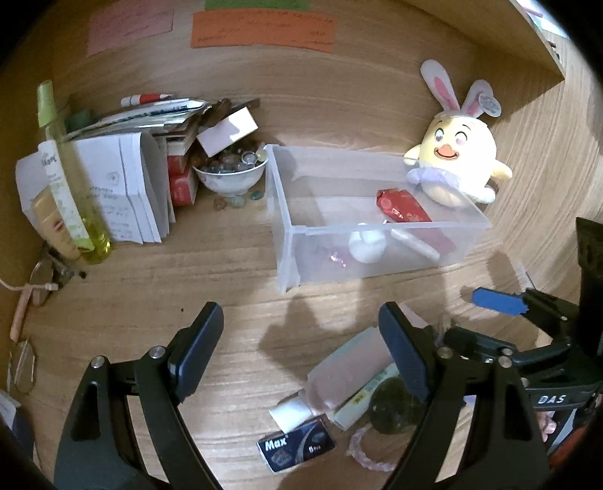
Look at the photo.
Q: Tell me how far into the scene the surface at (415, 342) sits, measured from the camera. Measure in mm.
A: Close to 76 millimetres.
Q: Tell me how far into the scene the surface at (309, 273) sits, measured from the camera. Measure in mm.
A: Close to 204 millimetres.
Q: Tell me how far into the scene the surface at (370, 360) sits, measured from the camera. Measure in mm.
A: Close to 152 millimetres.
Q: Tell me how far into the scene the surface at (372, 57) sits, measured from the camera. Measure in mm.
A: Close to 271 millimetres.
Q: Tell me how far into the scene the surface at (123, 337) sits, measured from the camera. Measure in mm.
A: Close to 150 millimetres.
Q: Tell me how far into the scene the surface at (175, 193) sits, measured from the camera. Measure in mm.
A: Close to 251 millimetres.
